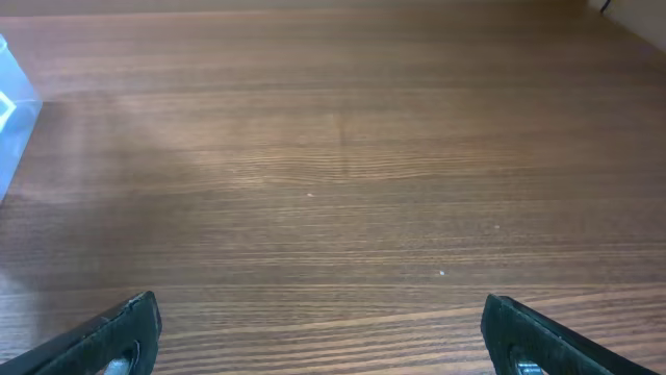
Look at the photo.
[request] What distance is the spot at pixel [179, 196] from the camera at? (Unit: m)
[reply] 0.282
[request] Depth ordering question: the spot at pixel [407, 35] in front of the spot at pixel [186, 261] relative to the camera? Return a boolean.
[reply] False
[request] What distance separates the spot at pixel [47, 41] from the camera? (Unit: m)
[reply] 0.458
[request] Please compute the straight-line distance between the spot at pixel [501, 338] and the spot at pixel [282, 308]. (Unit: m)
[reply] 0.160
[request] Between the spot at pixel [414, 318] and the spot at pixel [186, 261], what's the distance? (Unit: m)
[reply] 0.163
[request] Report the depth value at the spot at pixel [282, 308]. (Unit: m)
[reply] 0.222
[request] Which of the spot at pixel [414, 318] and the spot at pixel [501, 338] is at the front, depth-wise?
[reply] spot at pixel [501, 338]
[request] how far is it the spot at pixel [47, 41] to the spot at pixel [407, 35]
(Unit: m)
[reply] 0.500
